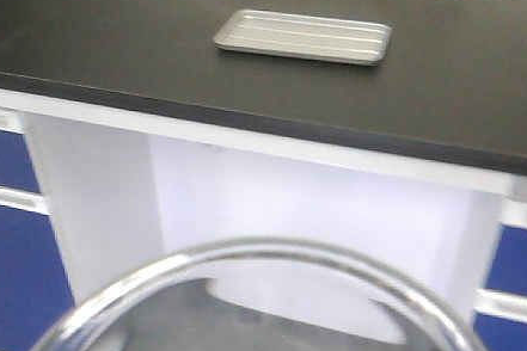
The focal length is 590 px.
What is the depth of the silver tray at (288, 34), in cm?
88.1
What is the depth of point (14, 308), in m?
1.172
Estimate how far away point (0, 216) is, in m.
1.010
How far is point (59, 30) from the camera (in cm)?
89.9
